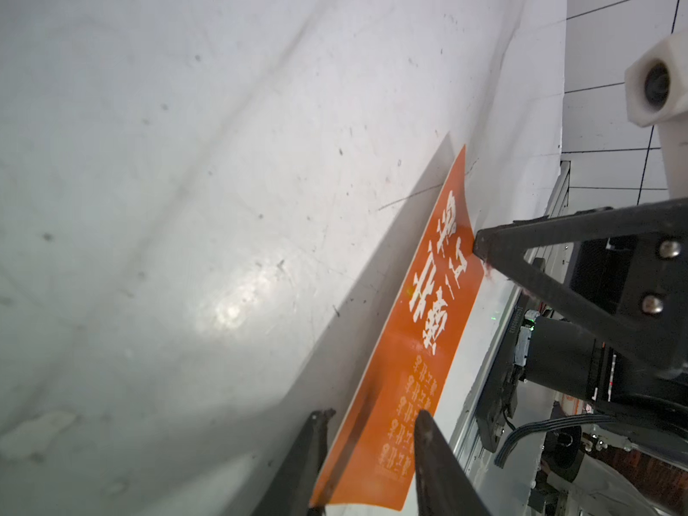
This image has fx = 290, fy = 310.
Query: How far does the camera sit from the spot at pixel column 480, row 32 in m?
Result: 0.141 m
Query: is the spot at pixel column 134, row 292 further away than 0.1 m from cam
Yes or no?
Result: no
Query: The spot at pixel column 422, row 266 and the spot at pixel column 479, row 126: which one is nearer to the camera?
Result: the spot at pixel column 422, row 266
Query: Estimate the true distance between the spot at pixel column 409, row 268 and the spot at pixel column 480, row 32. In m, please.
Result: 0.119 m
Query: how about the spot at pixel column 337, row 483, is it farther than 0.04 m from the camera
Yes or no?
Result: yes
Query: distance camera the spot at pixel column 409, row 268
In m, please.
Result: 0.116 m
